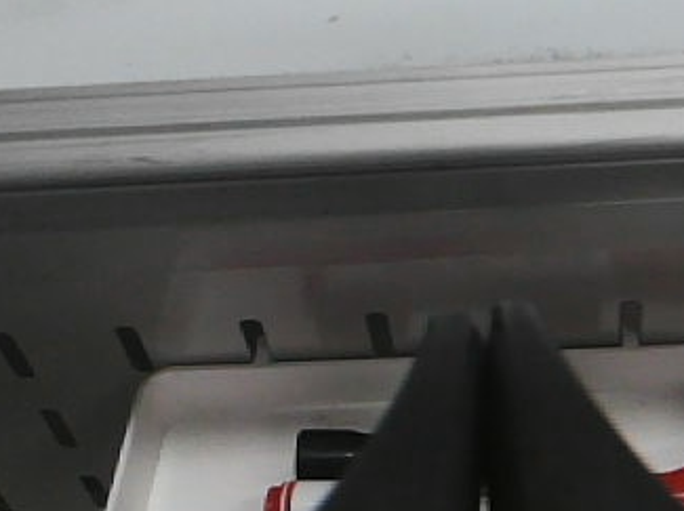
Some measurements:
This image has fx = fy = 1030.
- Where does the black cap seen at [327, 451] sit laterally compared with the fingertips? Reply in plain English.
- I need to move sideways to line up with the black cap seen at [327, 451], and the move is 5.0 centimeters to the left.
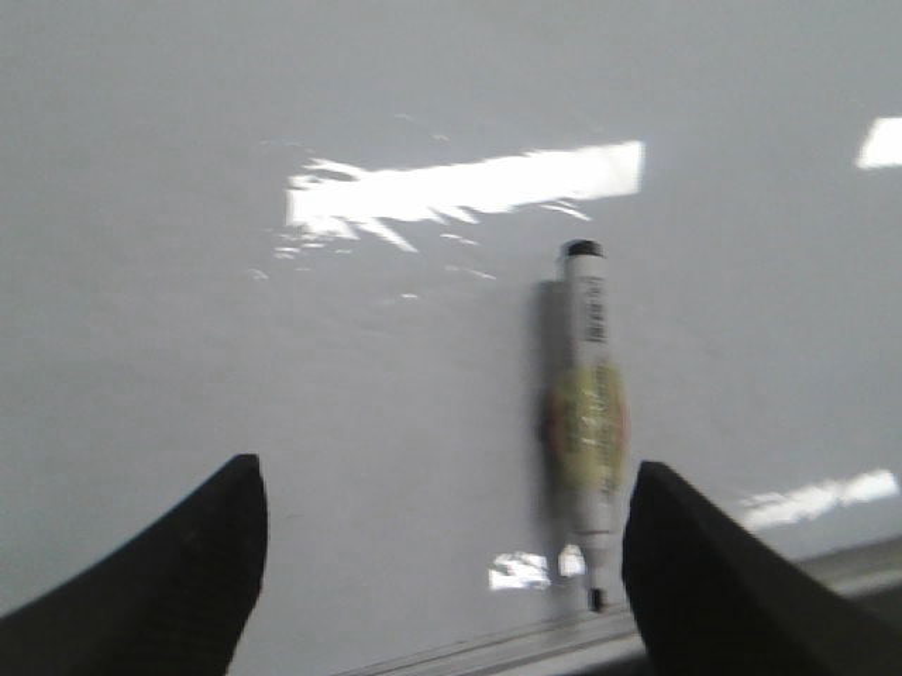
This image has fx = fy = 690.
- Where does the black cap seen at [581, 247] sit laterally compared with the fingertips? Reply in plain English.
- I need to move sideways to line up with the black cap seen at [581, 247], and the move is 5.2 centimeters to the right.
